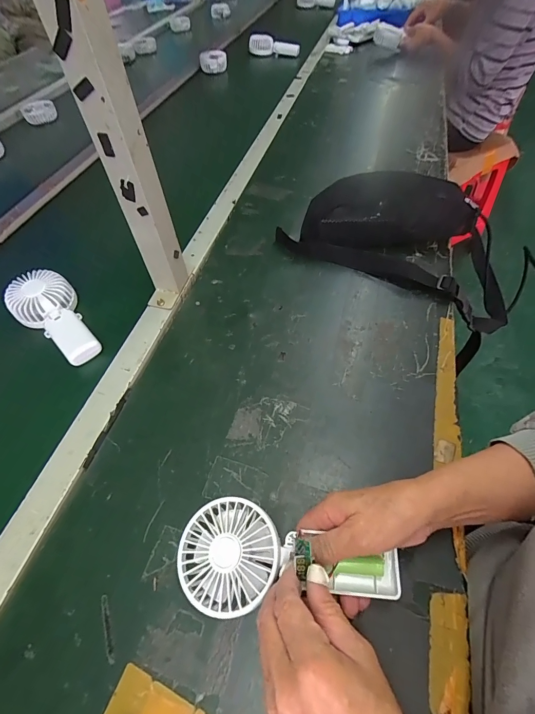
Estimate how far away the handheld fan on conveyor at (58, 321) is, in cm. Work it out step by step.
Edges: (17, 276), (97, 355)
Actual size: about 16.1 cm
Size in pixels = sqrt((97 - 17)^2 + (355 - 276)^2) = 112 px
Focal length: about 330 px
Distance = focal length * actual size / size in pixels = 330 * 16.1 / 112 = 47.4 cm
